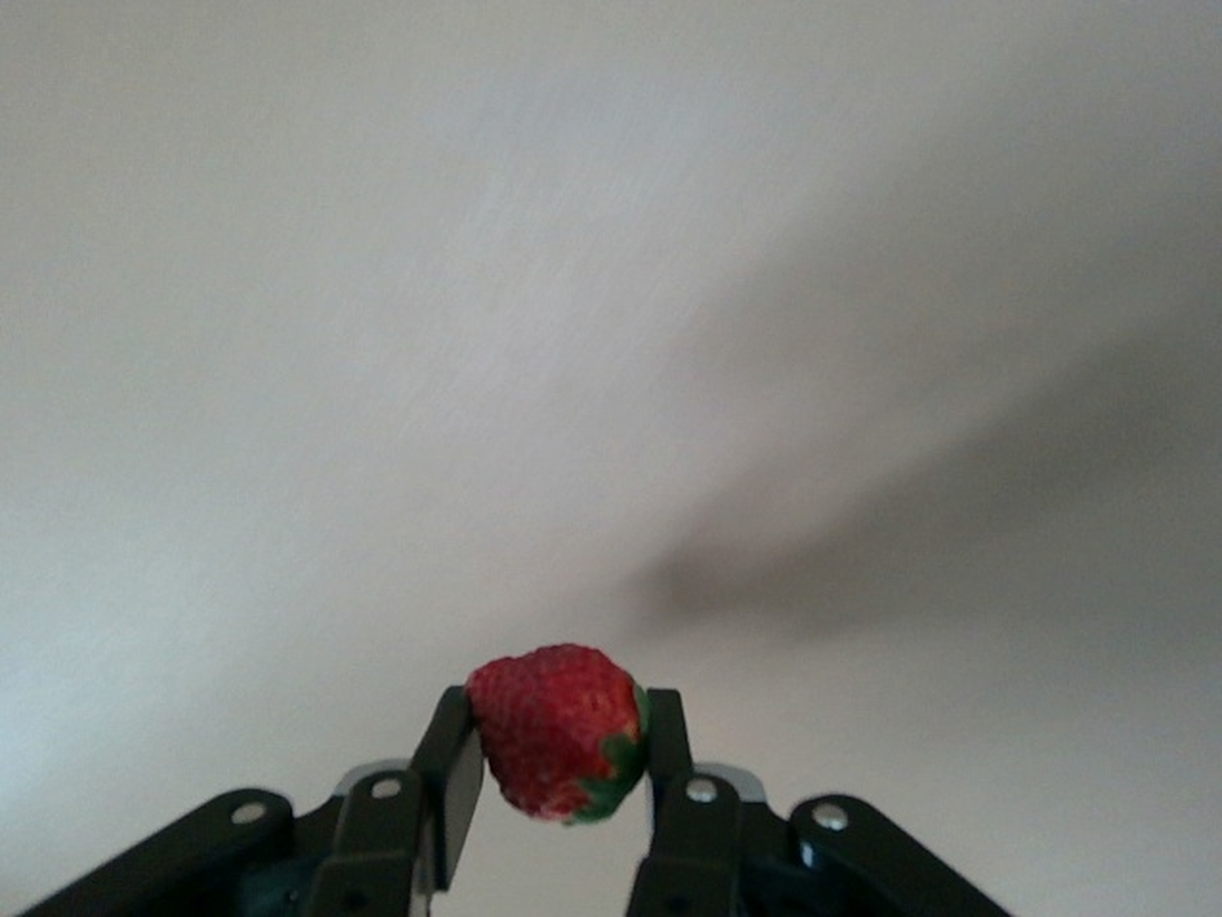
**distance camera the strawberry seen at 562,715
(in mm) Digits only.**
141

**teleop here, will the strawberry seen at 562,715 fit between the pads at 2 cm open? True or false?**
False

